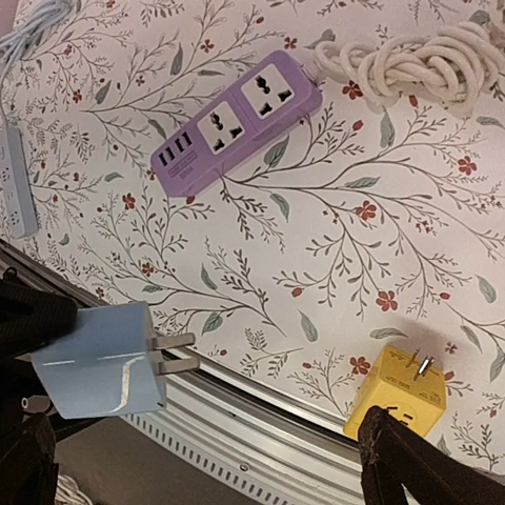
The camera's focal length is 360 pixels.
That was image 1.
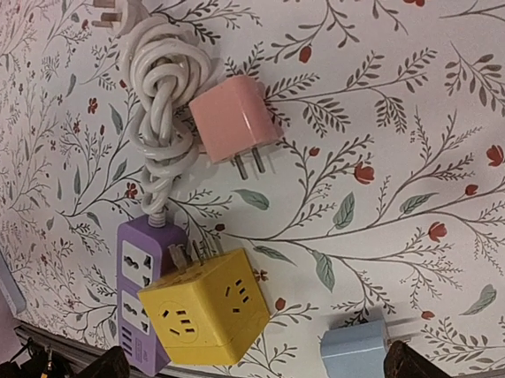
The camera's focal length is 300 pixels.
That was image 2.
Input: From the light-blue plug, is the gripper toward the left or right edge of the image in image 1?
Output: right
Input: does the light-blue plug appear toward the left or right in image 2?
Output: right
